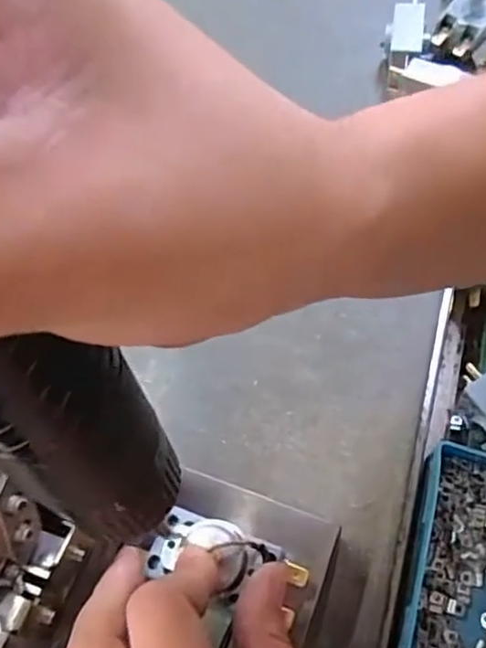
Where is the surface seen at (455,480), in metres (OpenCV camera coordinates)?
(0.102, 0.075, 0.298)

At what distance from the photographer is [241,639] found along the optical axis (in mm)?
207

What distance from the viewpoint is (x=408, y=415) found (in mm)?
298

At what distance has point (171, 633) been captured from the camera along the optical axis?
0.581ft

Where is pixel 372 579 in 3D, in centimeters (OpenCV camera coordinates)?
(5.6, 10.9, 27.0)

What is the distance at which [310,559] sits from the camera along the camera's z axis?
253 mm

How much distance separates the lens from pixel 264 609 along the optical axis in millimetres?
213

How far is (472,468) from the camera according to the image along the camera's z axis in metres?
0.298

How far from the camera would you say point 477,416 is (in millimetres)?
310

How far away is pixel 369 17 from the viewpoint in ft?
1.414

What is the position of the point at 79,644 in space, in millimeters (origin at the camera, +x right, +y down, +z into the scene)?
(-49, 98, 201)

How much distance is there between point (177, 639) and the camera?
17.6 centimetres
